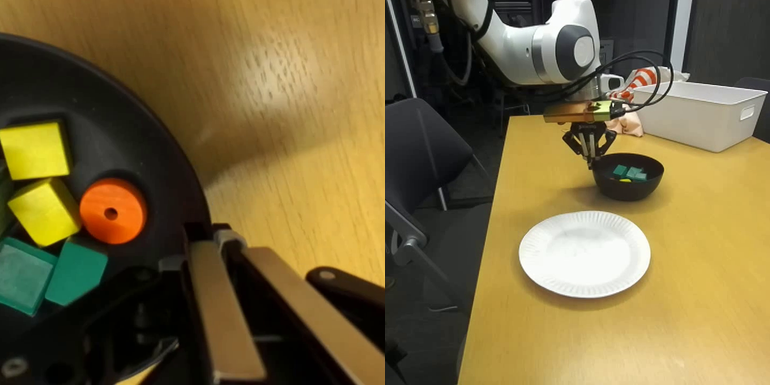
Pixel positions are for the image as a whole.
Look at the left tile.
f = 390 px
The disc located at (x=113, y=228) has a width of 1.5 in.
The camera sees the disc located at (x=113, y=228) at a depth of 8.4 in.
